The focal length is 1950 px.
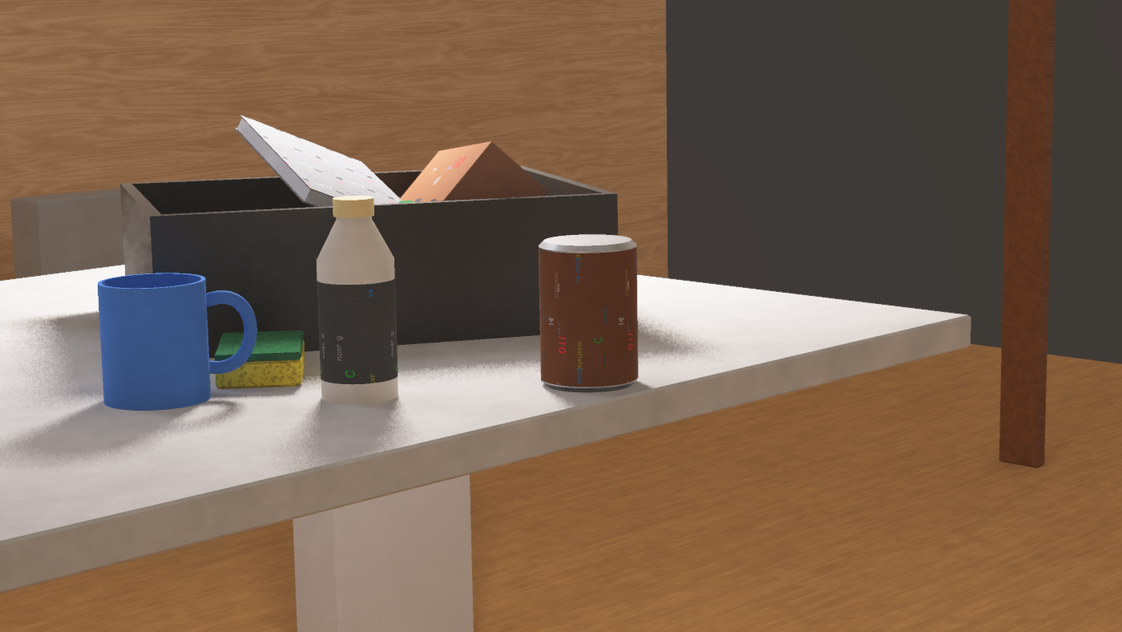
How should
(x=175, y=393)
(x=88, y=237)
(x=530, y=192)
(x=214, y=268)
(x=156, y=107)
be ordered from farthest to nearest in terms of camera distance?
(x=156, y=107) → (x=88, y=237) → (x=530, y=192) → (x=214, y=268) → (x=175, y=393)

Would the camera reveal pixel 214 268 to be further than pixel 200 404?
Yes

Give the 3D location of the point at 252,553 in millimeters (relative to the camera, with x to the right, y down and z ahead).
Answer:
(-671, 514, 4240)

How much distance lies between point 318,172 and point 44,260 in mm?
2515

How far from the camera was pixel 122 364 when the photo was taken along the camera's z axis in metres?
1.413

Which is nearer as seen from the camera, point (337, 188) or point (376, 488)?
point (376, 488)

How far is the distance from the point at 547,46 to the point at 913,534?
2625 mm

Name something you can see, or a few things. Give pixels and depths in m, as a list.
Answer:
- can [588,313]: 1.438 m
- bottle [357,308]: 1.412 m

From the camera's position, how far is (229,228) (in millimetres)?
1603

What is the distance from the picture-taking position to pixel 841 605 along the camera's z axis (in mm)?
3812

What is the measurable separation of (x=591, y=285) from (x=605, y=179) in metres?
5.280

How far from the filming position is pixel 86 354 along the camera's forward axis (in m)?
1.639

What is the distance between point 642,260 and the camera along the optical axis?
22.655 ft

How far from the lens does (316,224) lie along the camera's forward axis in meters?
1.624

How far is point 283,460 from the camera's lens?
4.122 feet

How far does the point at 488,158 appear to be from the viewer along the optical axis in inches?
67.24

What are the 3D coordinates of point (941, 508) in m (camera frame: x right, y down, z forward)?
(0.877, 0.445, 4.502)

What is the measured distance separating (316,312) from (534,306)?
18.9 cm
